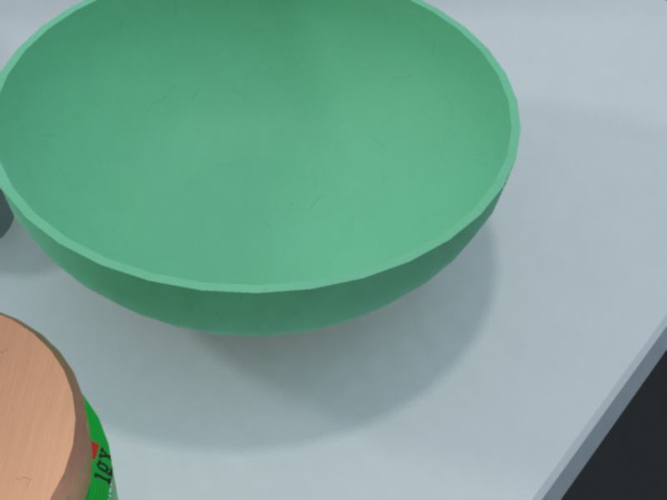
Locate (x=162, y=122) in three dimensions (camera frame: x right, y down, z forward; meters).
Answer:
(-0.066, -0.049, 0.438)

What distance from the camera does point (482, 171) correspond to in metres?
0.391

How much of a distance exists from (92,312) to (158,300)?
0.069 m

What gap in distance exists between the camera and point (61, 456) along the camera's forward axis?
224 mm

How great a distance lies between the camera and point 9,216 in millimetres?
410

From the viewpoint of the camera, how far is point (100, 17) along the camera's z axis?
1.380 feet

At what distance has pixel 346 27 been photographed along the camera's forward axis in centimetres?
44.2

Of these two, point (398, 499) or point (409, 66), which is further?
point (409, 66)

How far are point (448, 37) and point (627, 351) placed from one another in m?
0.131

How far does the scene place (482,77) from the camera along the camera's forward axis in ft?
1.320

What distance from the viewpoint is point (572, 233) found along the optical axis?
42.0 centimetres

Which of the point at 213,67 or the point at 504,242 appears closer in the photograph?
the point at 504,242

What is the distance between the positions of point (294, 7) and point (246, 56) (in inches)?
1.07

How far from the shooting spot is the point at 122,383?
0.362 m

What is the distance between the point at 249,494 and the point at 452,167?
14.3 cm

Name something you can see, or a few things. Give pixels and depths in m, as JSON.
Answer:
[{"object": "bowl", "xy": [254, 154], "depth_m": 0.439}]

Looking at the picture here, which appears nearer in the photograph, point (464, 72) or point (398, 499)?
point (398, 499)

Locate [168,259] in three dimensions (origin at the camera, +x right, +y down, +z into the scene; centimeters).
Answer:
(-5.8, 0.3, 39.7)
